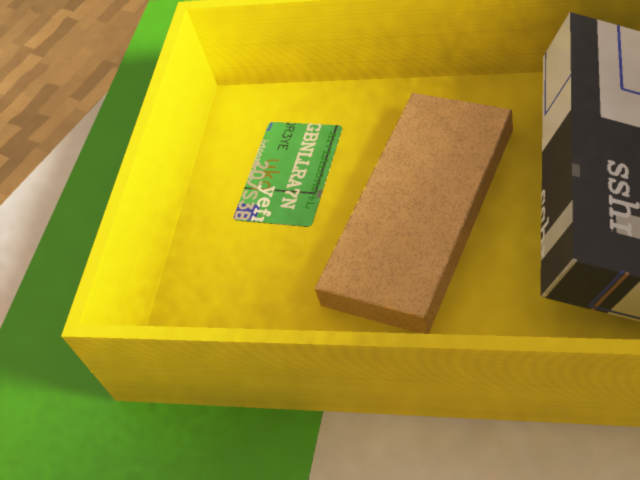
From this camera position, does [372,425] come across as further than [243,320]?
No

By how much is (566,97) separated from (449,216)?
93 mm

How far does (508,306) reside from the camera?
0.513 meters

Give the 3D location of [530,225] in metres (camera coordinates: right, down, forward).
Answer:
(0.125, -0.009, 0.542)

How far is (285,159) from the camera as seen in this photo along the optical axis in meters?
0.612

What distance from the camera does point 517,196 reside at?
1.825 ft

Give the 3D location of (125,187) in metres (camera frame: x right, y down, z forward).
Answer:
(-0.112, -0.030, 0.527)

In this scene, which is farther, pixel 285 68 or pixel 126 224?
pixel 285 68

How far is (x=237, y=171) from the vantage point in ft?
2.019

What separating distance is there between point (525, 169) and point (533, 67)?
0.279 feet

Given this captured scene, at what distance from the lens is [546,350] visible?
41.3cm

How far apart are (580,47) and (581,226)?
0.419ft

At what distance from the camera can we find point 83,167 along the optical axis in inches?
25.67

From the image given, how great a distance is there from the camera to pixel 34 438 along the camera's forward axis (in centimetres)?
52.8

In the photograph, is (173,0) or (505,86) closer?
(505,86)

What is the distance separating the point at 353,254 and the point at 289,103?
0.160 metres

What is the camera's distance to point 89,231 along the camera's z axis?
0.615m

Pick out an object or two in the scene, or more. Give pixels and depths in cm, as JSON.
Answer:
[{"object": "box", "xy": [416, 213], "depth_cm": 53.8}]
